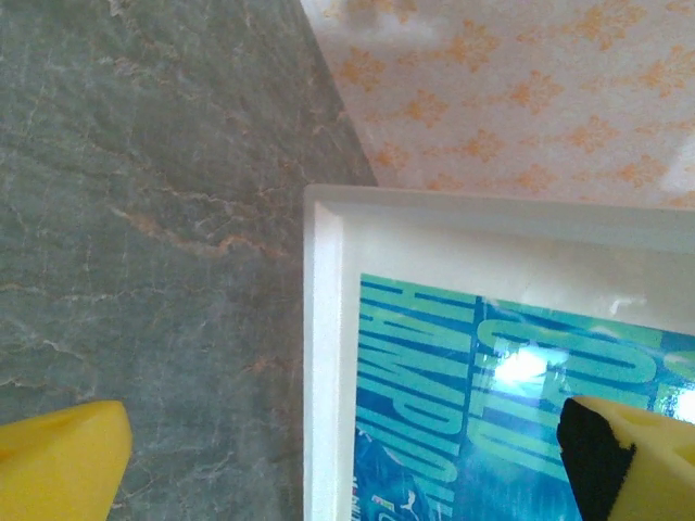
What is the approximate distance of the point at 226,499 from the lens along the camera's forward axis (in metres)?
0.33

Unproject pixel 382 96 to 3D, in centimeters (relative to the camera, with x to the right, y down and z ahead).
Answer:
(4.9, -20.2, 52.0)

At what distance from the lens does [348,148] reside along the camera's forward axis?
54.9cm

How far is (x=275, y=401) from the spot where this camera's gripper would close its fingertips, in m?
0.32

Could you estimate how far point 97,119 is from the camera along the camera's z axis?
232 millimetres

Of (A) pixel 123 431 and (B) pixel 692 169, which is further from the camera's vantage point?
(B) pixel 692 169

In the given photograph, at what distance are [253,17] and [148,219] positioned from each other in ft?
0.70

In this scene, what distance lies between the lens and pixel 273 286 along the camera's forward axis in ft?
1.28

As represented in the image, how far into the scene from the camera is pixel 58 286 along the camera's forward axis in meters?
0.21

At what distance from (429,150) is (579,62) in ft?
0.65

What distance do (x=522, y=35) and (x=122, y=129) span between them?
0.39m

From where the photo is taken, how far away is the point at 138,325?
10.11 inches

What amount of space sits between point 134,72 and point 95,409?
234 mm

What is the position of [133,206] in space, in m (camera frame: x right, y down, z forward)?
(-0.125, -0.033, 0.253)

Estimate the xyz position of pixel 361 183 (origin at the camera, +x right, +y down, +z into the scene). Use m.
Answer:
(0.026, -0.107, 0.590)

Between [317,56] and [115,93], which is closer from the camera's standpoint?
[115,93]

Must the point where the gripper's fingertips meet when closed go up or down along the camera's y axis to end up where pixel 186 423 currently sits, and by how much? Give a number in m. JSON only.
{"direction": "down", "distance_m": 0.077}

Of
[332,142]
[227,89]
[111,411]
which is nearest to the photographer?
[111,411]

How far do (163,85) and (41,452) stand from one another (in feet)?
0.85

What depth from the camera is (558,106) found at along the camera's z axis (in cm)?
48.4

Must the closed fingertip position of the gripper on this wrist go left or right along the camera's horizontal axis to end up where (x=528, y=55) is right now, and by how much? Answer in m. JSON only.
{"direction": "right", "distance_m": 0.192}

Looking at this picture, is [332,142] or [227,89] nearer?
[227,89]

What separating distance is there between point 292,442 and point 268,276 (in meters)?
0.17

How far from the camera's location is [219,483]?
12.78 inches

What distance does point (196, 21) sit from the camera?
11.81 inches

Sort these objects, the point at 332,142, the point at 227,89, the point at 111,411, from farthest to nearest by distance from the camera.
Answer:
the point at 332,142, the point at 227,89, the point at 111,411

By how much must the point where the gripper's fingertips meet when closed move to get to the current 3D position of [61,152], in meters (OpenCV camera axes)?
(-0.143, -0.090, 0.121)
